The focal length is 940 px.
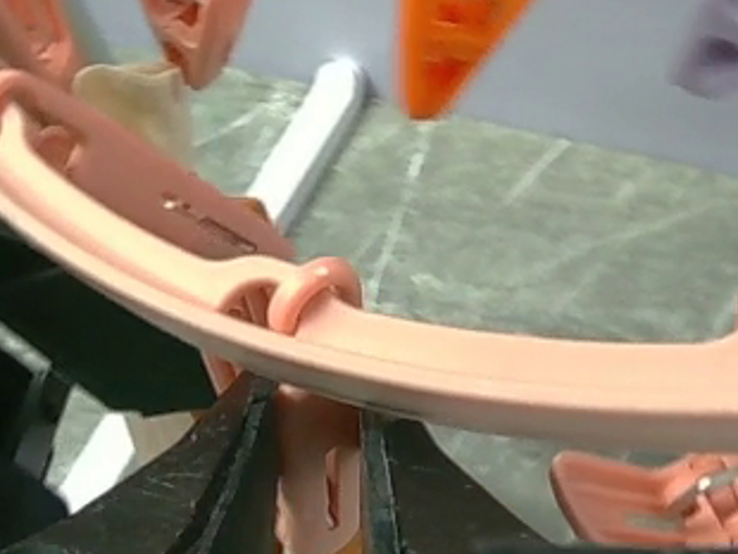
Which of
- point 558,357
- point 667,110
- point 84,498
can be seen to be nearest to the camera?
point 558,357

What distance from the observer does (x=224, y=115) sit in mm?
676

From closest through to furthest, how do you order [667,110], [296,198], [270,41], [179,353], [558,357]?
[558,357]
[179,353]
[667,110]
[296,198]
[270,41]

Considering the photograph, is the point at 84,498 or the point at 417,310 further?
the point at 417,310

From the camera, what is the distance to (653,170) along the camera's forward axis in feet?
1.885

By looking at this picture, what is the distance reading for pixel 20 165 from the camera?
0.141 metres

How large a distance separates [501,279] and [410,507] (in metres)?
0.472

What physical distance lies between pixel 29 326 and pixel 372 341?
0.338 ft

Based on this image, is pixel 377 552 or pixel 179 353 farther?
pixel 179 353

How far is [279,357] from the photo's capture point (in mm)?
119

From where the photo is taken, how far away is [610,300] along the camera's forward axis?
532 millimetres

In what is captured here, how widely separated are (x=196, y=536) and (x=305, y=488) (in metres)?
0.063

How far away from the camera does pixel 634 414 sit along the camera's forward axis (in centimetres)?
10.5

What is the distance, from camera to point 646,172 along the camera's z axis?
0.576 meters

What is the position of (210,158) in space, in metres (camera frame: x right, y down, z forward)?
(-0.112, -0.083, 0.656)

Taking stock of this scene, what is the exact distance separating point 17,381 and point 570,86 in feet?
1.414

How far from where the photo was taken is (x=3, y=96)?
5.82 inches

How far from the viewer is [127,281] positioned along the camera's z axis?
0.417ft

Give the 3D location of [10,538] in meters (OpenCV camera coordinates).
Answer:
(-0.075, 0.054, 0.193)

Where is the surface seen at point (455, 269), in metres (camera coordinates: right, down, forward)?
(0.052, -0.004, 0.564)

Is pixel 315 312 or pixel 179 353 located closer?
pixel 315 312

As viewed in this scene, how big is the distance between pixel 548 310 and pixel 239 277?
430mm

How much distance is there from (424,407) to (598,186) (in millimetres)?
485
